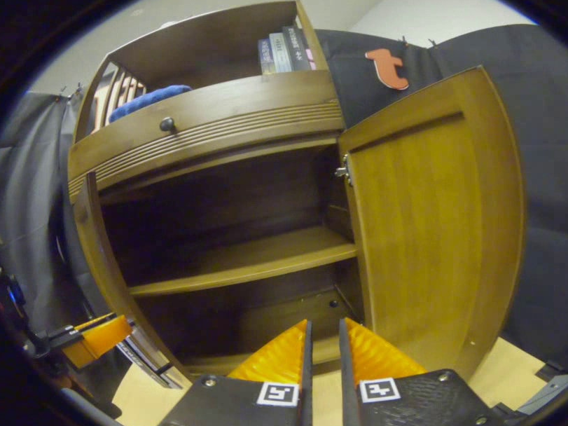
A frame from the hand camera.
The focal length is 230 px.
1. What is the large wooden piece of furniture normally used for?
Storing things
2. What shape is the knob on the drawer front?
Round
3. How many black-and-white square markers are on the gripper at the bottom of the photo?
There are two markers.
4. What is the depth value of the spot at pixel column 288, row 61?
44.5 centimetres
